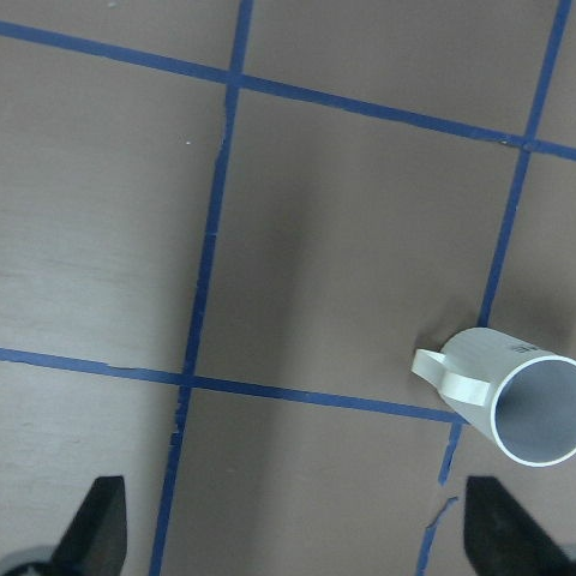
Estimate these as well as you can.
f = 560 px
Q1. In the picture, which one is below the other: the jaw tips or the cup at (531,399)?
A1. In the picture, the jaw tips are below the cup at (531,399).

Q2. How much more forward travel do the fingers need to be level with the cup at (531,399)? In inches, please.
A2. Only counting the approach direction, the cup at (531,399) is forward of the fingertip plane by 11.5 in.

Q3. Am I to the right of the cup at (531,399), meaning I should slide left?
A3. no

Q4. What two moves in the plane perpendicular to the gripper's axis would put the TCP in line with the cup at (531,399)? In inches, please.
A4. The sideways and vertical offset from the gripper's axis to the cup at (531,399) is 8.6 in right and 2.6 in down.

